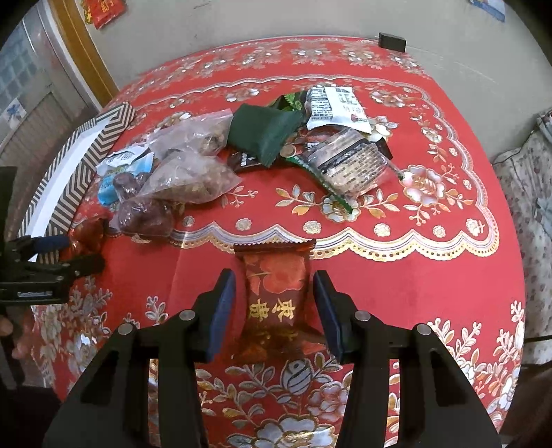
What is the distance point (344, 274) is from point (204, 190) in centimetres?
11.5

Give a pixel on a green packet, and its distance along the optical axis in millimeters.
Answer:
[265, 133], 163 millimeters

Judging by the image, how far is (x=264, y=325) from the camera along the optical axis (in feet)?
0.323

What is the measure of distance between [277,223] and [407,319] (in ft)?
0.376

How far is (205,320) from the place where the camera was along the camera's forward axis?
0.074 meters

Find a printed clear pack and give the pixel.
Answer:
[352,160]

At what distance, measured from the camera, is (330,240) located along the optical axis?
0.476 ft

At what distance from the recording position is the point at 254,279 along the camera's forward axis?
110 mm

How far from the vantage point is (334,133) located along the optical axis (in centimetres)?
19.3

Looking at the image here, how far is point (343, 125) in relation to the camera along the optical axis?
184 mm

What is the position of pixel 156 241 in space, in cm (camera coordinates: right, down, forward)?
(-10.3, 1.5, 16.5)

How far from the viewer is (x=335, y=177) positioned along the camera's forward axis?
0.140 meters

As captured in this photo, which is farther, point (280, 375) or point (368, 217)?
point (368, 217)

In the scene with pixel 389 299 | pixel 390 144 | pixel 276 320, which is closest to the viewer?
pixel 276 320

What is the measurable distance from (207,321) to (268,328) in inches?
1.41

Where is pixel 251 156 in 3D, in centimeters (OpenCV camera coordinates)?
(-2.1, -5.9, 18.0)

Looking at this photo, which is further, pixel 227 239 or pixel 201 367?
pixel 227 239

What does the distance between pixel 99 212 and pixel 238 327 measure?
22.0 centimetres

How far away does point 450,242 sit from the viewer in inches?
4.97
